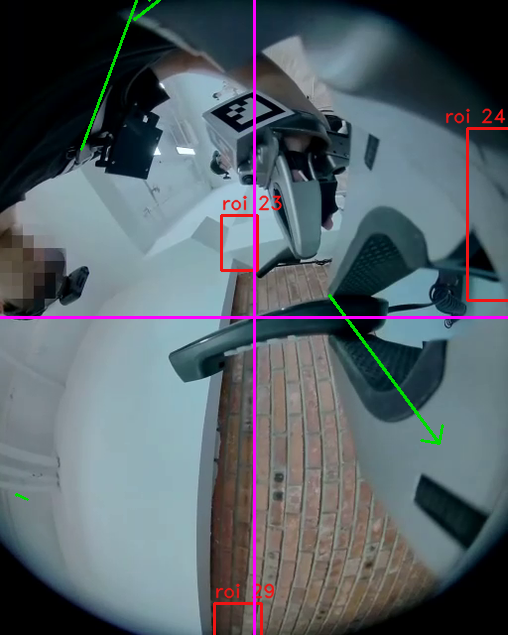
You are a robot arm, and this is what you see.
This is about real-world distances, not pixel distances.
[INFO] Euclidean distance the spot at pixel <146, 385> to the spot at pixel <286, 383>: 0.589 metres
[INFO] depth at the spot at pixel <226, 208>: 1.759 metres
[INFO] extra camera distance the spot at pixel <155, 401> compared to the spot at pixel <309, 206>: 0.374 metres
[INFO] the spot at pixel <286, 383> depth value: 0.537 metres
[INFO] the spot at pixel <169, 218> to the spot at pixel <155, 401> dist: 3.246 metres
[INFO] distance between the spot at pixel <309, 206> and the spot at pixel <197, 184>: 5.207 metres
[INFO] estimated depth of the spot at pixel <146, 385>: 0.534 metres
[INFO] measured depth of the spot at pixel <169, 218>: 2.421 metres
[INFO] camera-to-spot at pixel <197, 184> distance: 3.337 metres
